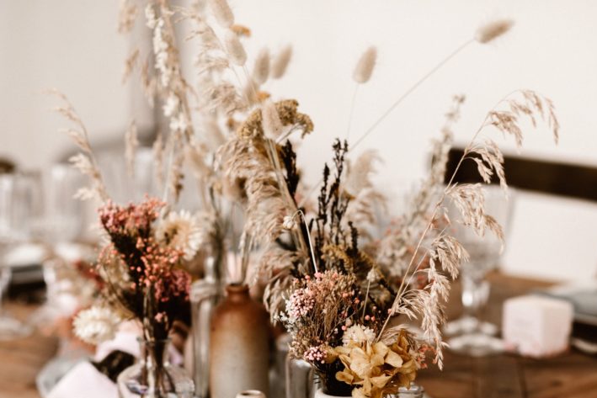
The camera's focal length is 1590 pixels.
object length the clear water glass @ x=474, y=278:
0.6 feet
the brown clay bottle @ x=238, y=347 camera distance:
4.9 feet
range to the clear water glass @ x=474, y=278:
6.0 feet
